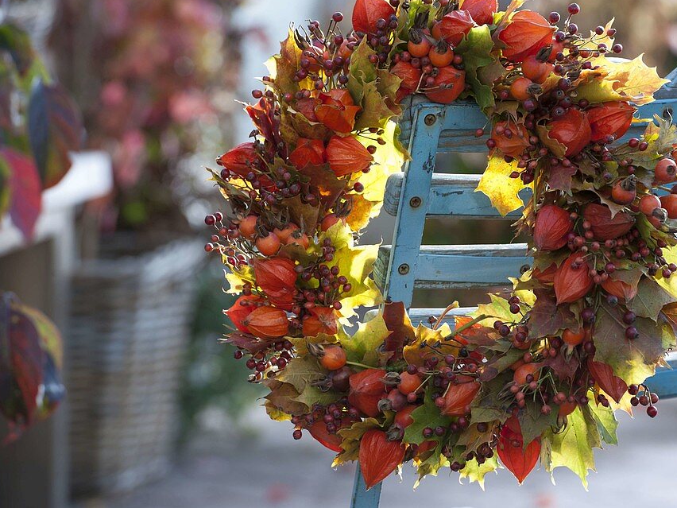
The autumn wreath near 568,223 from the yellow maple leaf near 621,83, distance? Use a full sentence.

distance from the autumn wreath near 568,223 to the yellow maple leaf near 621,83 is roughly 4.7 inches

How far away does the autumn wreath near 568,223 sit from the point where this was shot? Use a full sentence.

The distance from the camera to the autumn wreath near 568,223 is 44.8 inches.

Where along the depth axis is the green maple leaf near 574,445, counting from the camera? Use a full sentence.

From the viewpoint of this photo, the green maple leaf near 574,445 is 46.5 inches away.

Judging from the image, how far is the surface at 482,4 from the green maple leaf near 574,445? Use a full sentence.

Measured in 3D, the distance from the surface at 482,4 to the green maple leaf near 574,445 is 14.2 inches.

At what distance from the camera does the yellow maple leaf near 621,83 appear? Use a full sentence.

The yellow maple leaf near 621,83 sits 45.5 inches from the camera.

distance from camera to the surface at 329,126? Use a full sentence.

The estimated depth of the surface at 329,126 from the camera is 46.2 inches.

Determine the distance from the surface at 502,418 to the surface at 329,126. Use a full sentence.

The distance of the surface at 502,418 from the surface at 329,126 is about 10.5 inches.

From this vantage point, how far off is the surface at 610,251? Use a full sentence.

The photo places the surface at 610,251 at a depth of 44.6 inches.

